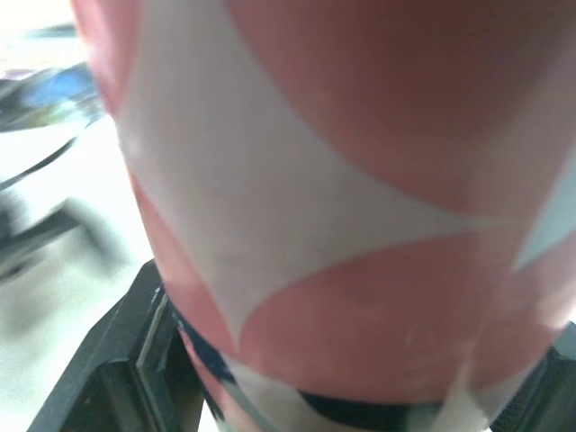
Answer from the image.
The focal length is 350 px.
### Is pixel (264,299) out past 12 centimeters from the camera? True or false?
False.

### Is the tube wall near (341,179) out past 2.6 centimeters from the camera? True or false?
True.

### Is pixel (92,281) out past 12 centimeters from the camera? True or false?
True.

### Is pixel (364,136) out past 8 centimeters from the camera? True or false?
False.

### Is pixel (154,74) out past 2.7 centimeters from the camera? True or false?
True.

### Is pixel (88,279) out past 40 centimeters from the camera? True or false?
False.

